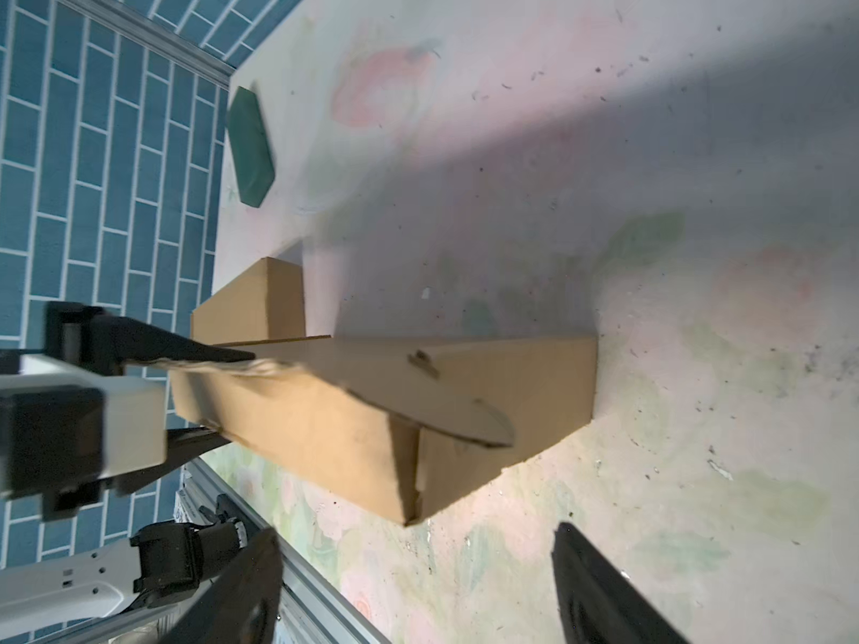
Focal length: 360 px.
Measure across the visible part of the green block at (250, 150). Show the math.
True size ≈ 20.6 cm
Opposite edges: (239, 86), (260, 204)
Size in pixels = √((260 - 239)² + (204 - 86)²) = 120 px
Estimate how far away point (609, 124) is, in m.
0.23
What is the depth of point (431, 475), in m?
0.12
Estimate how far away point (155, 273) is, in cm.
70.9
